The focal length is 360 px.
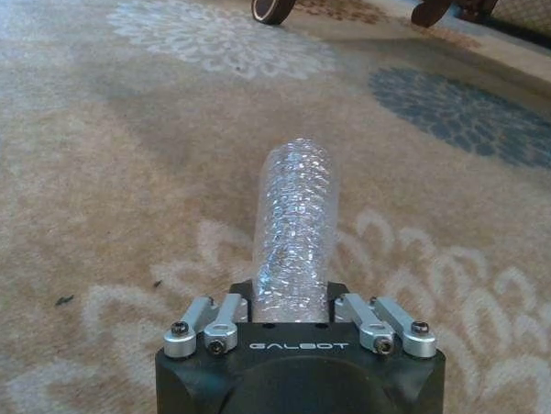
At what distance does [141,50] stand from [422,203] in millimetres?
470

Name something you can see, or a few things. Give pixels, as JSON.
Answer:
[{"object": "ribbed bottle", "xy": [296, 220]}]

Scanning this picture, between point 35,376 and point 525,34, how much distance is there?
191.7 cm

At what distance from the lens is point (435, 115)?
59.5cm

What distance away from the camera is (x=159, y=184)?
0.318 m

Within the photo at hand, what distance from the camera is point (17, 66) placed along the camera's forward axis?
1.422 ft

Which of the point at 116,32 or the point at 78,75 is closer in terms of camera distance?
the point at 78,75

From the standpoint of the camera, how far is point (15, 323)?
0.194 metres

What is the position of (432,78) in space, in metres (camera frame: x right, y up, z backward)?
(0.333, 0.273, -0.765)

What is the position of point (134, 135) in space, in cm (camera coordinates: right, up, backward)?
(-14.7, 7.4, -37.0)

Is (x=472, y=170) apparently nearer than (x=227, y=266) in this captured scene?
No

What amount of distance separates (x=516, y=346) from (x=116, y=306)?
0.275 metres

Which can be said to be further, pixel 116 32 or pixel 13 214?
pixel 116 32

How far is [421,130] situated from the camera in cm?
53.2

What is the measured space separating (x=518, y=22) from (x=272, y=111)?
153.4cm

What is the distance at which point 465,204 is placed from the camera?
0.398 metres

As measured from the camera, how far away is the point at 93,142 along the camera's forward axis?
34.5 cm

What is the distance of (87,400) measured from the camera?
17.4 cm
